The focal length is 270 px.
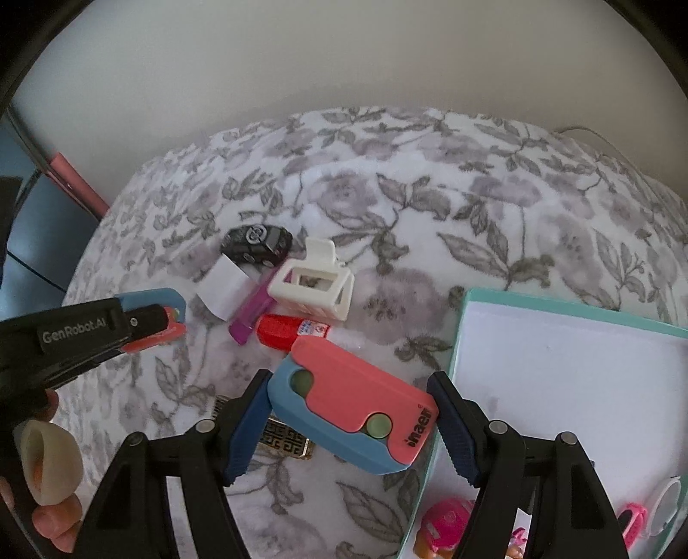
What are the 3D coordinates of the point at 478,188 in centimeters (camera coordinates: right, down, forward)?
(11.8, -10.4, 20.4)

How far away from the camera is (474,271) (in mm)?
176

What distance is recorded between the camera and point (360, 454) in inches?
3.59

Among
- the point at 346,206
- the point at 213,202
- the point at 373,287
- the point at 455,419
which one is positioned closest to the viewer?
the point at 455,419

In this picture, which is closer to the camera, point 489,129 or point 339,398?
point 339,398

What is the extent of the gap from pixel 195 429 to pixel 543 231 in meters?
0.258

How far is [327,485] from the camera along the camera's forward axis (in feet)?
0.473

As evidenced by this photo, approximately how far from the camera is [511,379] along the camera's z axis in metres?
0.141

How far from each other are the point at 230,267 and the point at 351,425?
0.162m

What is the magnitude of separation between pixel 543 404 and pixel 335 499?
15.0 centimetres

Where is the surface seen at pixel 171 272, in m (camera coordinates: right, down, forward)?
(-0.193, -0.033, 0.241)

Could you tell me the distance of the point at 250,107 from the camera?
36.3 centimetres

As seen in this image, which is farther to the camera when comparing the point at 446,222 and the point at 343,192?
the point at 343,192

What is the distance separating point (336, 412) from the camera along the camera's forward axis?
99mm

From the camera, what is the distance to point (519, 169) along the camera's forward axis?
203 mm

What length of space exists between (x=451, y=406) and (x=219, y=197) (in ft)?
1.113

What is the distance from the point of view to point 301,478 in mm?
149

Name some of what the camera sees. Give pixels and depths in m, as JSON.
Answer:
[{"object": "teal box", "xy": [559, 310], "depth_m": 0.130}, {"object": "pink-blue toy", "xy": [353, 409], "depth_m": 0.099}]
